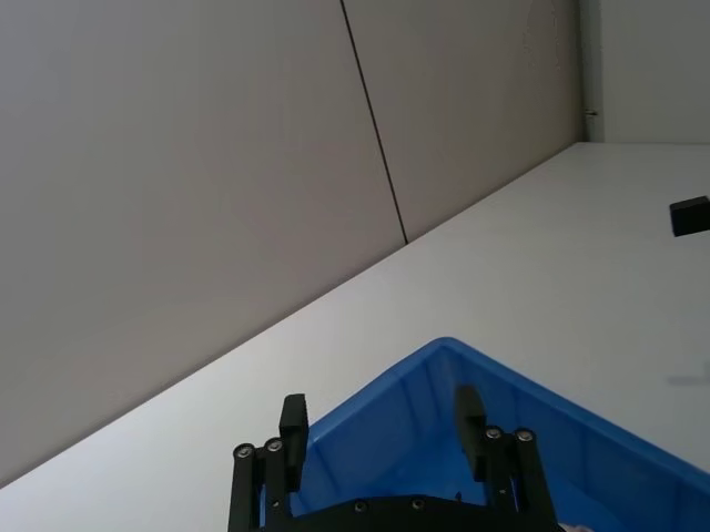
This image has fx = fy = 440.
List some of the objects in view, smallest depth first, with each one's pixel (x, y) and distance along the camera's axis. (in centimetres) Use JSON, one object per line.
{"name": "black plastic part", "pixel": [509, 467], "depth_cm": 12.8}
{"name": "blue plastic bin", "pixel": [397, 435], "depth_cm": 30.8}

